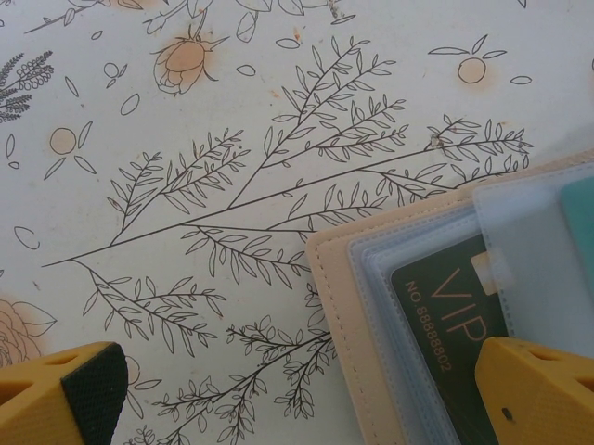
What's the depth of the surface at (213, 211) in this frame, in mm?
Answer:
115 mm.
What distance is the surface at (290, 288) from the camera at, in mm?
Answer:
111 mm.
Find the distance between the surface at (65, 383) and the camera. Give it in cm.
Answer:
7.2 cm.
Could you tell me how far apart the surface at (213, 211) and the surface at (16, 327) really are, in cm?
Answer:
7.6 cm.
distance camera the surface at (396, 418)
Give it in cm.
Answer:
10.4 cm.
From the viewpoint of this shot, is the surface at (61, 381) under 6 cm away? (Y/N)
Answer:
N.
